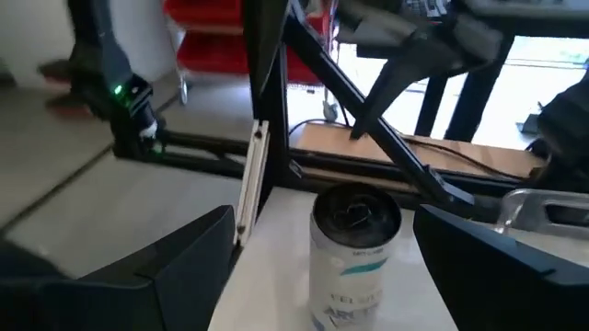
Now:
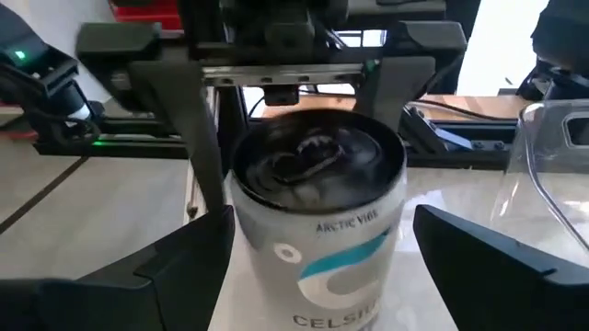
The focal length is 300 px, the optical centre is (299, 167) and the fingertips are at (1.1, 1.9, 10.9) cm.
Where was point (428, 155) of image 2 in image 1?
[433, 203]
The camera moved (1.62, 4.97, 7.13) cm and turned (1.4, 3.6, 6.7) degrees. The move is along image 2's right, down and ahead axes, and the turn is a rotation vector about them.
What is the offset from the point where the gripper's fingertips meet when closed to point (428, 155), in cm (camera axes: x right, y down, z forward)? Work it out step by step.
Match in image 1: (433, 203)
Lens distortion: small
With the camera's turn undone = (433, 203) rotated by (-1.4, -3.6, -6.7) degrees = (415, 195)
Disparity in y = 195 − 155 = 40 px
Pixels from centre = 195 − 167 = 28 px
Depth = (focal length × move down − pixels from centre × move ahead) ÷ disparity = (300 × 4.97 − 28 × 7.13) ÷ 40 = (1491 − 199.64) ÷ 40 = 1291.36 ÷ 40 = 32.3 cm
Right of the camera = (x − centre x) × depth ÷ focal length = (428 − 299) × 32.3 ÷ 300 = 13.9 cm
Down from the camera = (y − centre y) × depth ÷ focal length = (155 − 167) × 32.3 ÷ 300 = -1.3 cm
From the fingertips = (right, down, depth) − fingertips = (13.9, -1.3, 32.3) − (1.1, 1.9, 10.9) = (12.8, -3.2, 21.4) cm
Between the fingers? no
